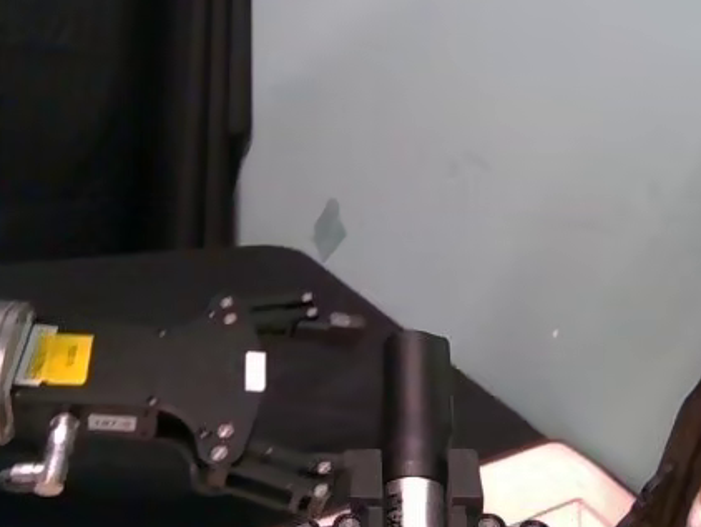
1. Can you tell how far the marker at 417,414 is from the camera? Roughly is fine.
16 cm
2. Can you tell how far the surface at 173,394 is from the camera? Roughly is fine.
27 cm
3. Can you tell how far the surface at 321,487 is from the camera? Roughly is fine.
26 cm
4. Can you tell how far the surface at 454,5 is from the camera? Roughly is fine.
55 cm
